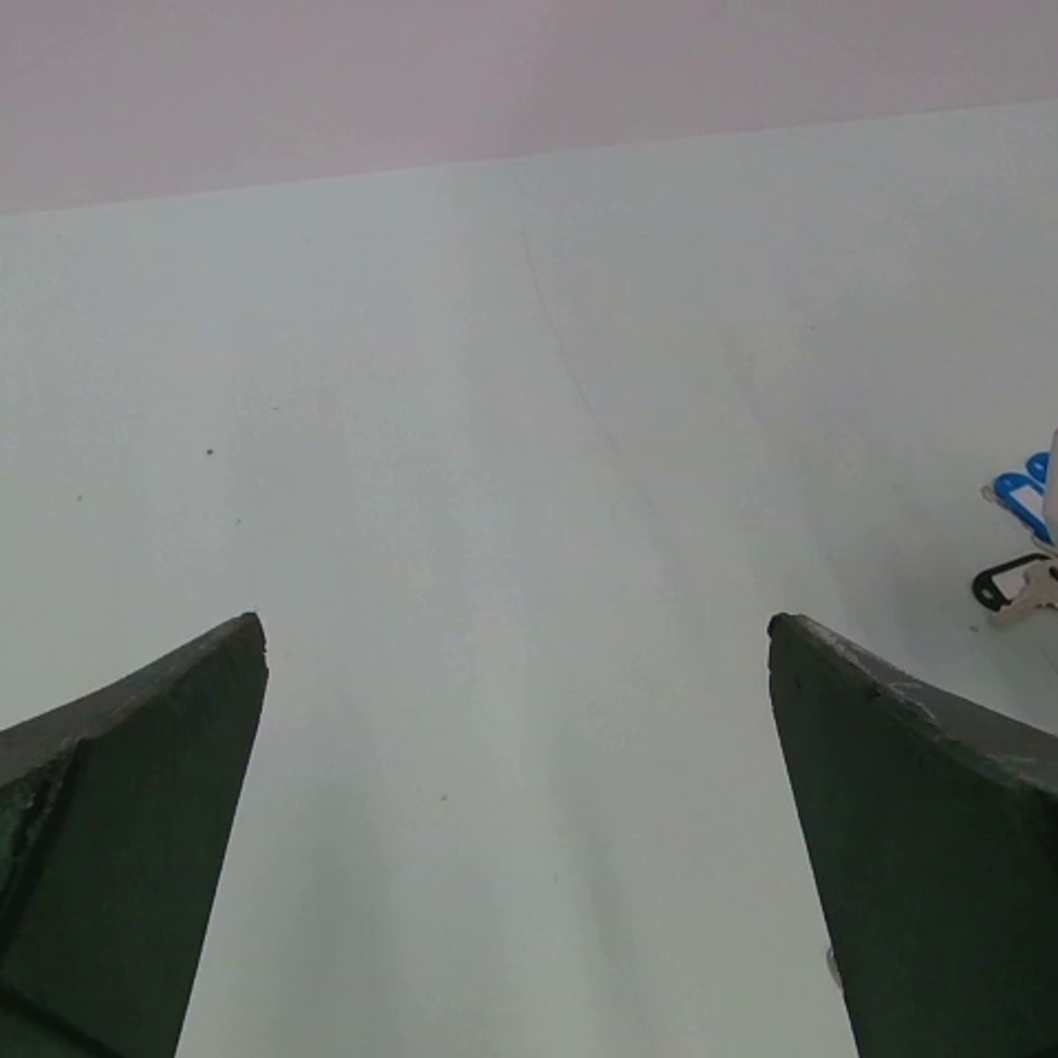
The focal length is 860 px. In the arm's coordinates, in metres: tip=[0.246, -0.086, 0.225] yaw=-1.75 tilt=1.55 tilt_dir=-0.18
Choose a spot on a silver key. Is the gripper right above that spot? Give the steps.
Silver key: pixel (1048, 589)
Where the gripper would land: (530, 945)
Error right in the picture ≈ 0.249 m
Error up in the picture ≈ 0.151 m
Picture right, in the arm's axes = (cos(yaw), sin(yaw)) = (cos(-1.75), sin(-1.75)) = (-0.178, -0.984)
Picture up, in the arm's axes = (-sin(yaw), cos(yaw)) = (0.984, -0.178)
Move = error right × picture right + error up × picture up = 0.249 × (-0.178, -0.984) + 0.151 × (0.984, -0.178) = (0.104, -0.272) m
New position = tip + move = (0.246, -0.086) + (0.104, -0.272) = (0.350, -0.358) m
Distance to move = √(0.104² + (-0.272)²) = 0.291 m
Lined up (within 0.02 m)? 0.291 ≥ 0.02, so no
